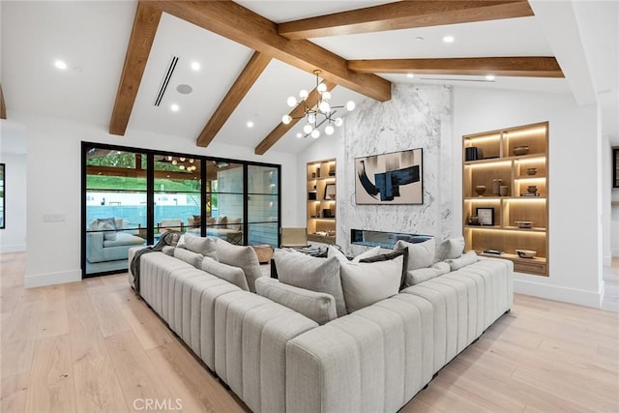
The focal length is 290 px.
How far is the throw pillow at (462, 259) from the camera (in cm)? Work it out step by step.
Edge pixels: (449, 266), (477, 255)
Physical span ≈ 31.5 cm
Span in pixels = sqrt((477 - 449)^2 + (266 - 255)^2) = 30 px
Depth = focal length * physical span / span in pixels = 290 * 31.5 / 30 = 304.5 cm
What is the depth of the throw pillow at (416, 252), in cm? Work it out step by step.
Edge pixels: (394, 249), (436, 249)
Physical span ≈ 37.1 cm
Span in pixels = 436 - 394 = 42 px
Depth = focal length * physical span / span in pixels = 290 * 37.1 / 42 = 256.2 cm
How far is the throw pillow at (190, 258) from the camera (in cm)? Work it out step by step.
Edge pixels: (173, 253), (201, 262)
Physical span ≈ 32.7 cm
Span in pixels = sqrt((201 - 173)^2 + (262 - 253)^2) = 29 px
Depth = focal length * physical span / span in pixels = 290 * 32.7 / 29 = 327.0 cm
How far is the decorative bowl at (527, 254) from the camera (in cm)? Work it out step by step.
Edge pixels: (516, 253), (536, 254)
Physical span ≈ 30.0 cm
Span in pixels = sqrt((536 - 516)^2 + (254 - 253)^2) = 20 px
Depth = focal length * physical span / span in pixels = 290 * 30.0 / 20 = 435.0 cm
